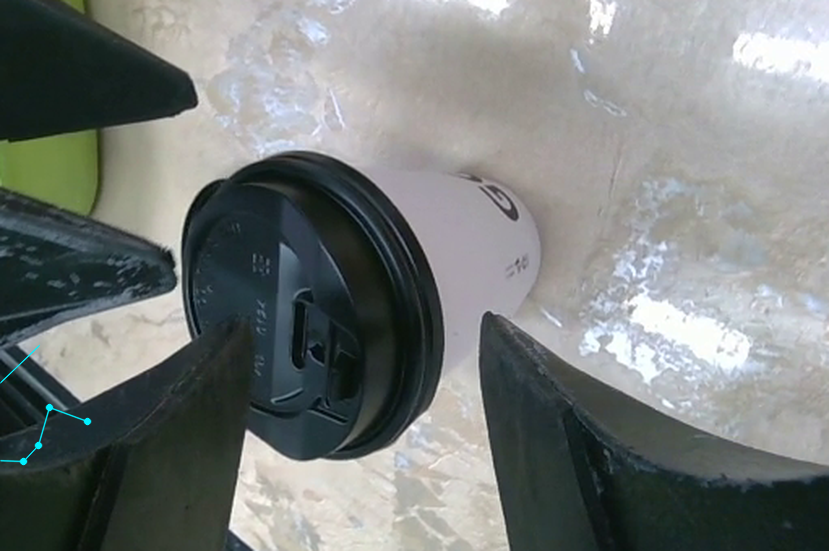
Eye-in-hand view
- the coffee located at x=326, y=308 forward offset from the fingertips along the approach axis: 0.9 cm
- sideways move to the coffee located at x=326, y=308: 0.9 cm left
